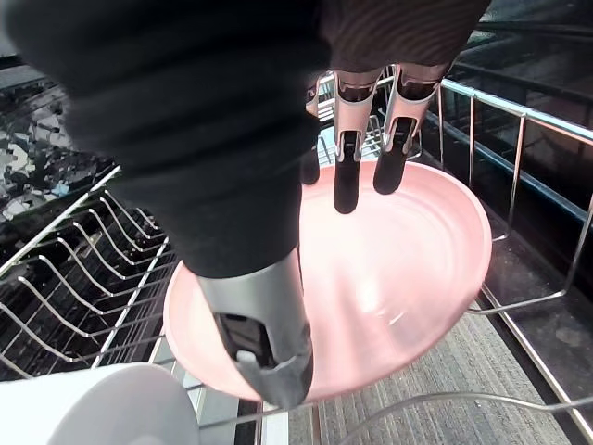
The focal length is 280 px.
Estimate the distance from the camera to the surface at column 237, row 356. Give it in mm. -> About 75 mm.
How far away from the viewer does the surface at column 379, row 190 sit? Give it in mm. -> About 187 mm.
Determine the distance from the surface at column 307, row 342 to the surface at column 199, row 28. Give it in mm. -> About 74 mm.
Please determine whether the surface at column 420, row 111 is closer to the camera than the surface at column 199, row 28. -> No.
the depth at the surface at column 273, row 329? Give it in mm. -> About 71 mm.
